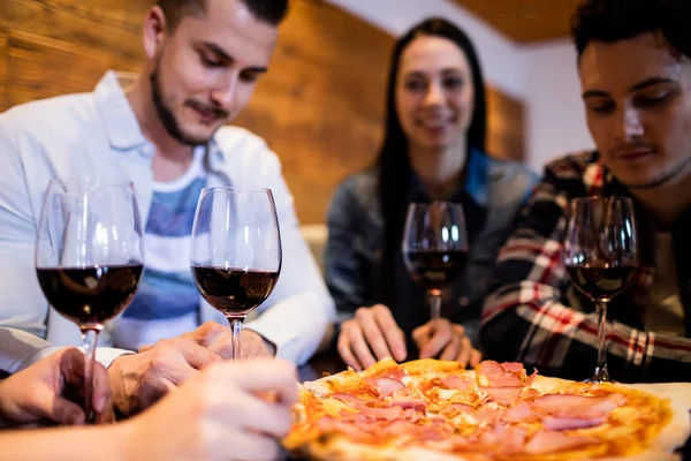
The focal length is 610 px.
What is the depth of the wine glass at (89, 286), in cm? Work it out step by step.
Edge pixels: (88, 181), (88, 422)
Real size ≈ 27.5 cm
Apparent size = 422 − 181 = 241 px
Distance = focal length × real size / apparent size = 610 × 27.5 / 241 = 69.6 cm
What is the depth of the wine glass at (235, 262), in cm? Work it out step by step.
Edge pixels: (235, 187), (235, 359)
Real size ≈ 22.6 cm
Apparent size = 359 − 187 = 172 px
Distance = focal length × real size / apparent size = 610 × 22.6 / 172 = 80.2 cm
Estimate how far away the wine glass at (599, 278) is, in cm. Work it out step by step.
Edge pixels: (600, 196), (600, 382)
Real size ≈ 29.9 cm
Apparent size = 382 − 196 = 186 px
Distance = focal length × real size / apparent size = 610 × 29.9 / 186 = 98.1 cm
